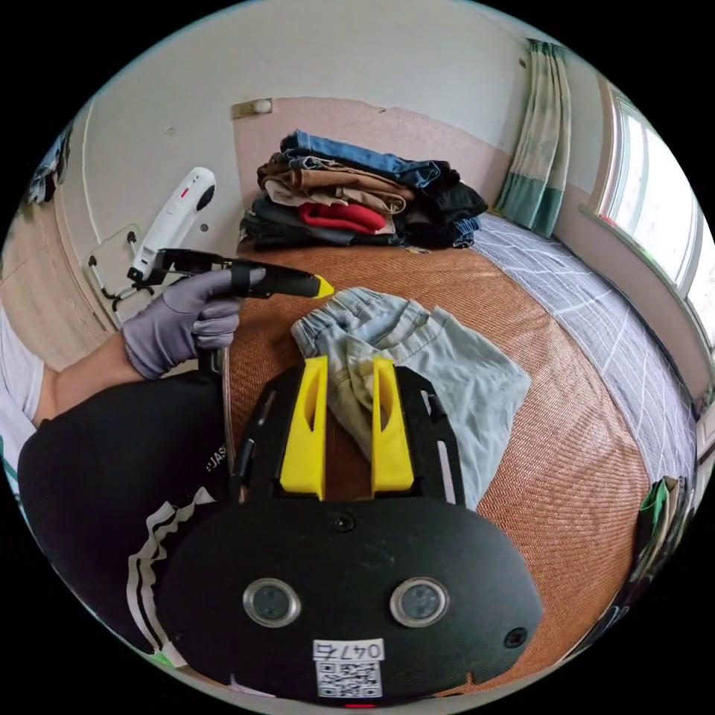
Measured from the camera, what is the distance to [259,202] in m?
0.420

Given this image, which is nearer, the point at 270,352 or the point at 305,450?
the point at 305,450

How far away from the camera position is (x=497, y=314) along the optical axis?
0.429 metres

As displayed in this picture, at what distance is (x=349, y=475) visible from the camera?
21.9cm

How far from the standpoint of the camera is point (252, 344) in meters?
0.337

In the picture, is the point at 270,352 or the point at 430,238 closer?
the point at 270,352

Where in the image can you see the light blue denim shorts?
(454, 380)

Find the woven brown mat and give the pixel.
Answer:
(581, 462)

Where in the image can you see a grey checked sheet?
[596,313]

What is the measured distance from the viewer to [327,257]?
51.6cm

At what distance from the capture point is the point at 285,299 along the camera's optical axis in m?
0.406

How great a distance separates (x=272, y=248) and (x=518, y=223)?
210.4 centimetres

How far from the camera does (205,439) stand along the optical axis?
205 mm

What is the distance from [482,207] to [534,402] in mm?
638

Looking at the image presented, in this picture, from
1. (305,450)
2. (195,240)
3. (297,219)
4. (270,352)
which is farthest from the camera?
(195,240)

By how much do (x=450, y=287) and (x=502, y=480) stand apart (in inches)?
17.21

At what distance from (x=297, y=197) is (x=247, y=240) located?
295 millimetres

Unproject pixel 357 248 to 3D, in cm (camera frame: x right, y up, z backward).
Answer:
(-0.8, 33.8, -56.2)

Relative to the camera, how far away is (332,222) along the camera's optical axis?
0.476 meters

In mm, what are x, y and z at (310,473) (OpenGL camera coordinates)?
(-17, -36, -63)
